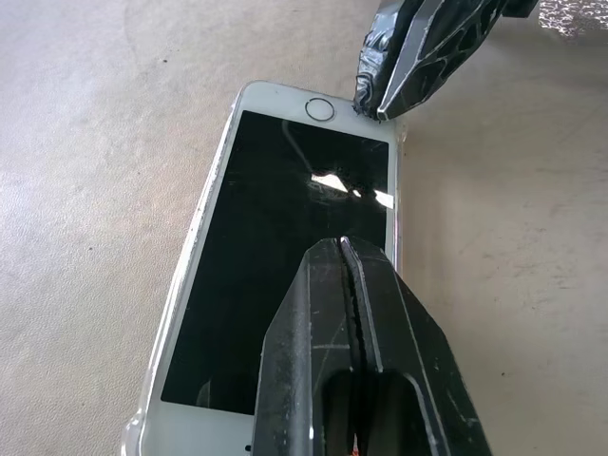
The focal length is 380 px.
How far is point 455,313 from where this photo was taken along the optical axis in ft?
0.38

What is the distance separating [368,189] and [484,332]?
0.185ft

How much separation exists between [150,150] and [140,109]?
0.077 feet

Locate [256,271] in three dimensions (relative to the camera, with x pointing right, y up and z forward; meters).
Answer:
(-0.014, -0.012, 0.108)

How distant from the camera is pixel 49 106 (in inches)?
6.13

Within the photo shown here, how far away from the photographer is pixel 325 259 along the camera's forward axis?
0.08 meters

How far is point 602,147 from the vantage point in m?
0.14

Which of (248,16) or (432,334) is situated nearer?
(432,334)

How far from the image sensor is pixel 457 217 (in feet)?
0.42

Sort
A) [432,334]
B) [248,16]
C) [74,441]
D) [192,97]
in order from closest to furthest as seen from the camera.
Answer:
[432,334]
[74,441]
[192,97]
[248,16]

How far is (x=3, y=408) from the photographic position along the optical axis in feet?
0.33

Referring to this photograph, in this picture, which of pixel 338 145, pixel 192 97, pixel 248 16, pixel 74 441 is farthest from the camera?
pixel 248 16

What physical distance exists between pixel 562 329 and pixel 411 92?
0.09 meters

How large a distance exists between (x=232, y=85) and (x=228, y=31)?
3.8 centimetres

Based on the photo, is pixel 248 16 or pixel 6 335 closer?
pixel 6 335

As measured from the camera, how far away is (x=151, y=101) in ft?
0.51

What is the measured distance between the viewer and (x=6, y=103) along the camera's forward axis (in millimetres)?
157

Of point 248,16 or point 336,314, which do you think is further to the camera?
point 248,16

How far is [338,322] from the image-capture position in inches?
2.44

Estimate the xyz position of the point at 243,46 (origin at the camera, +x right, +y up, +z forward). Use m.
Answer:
(-0.028, 0.085, 0.172)

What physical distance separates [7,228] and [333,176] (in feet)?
0.37

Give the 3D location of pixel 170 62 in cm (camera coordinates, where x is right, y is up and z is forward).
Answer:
(-6.0, 7.5, 16.7)

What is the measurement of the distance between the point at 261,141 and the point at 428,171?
0.202 ft
